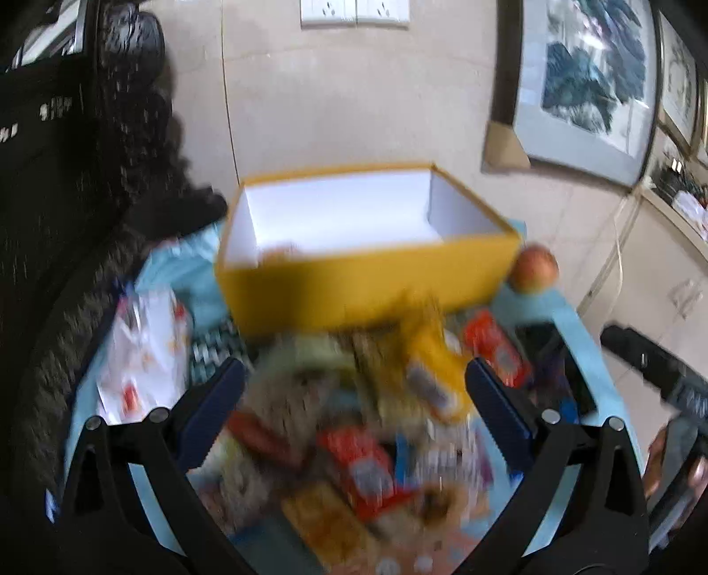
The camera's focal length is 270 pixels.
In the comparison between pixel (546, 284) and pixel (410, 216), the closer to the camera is pixel (546, 284).
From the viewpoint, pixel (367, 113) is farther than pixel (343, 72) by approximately 5.4 centimetres.
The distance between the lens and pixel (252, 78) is 32.6 centimetres.
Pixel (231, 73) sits 31.0 centimetres from the camera.
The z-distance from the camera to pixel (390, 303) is 28.7 centimetres.
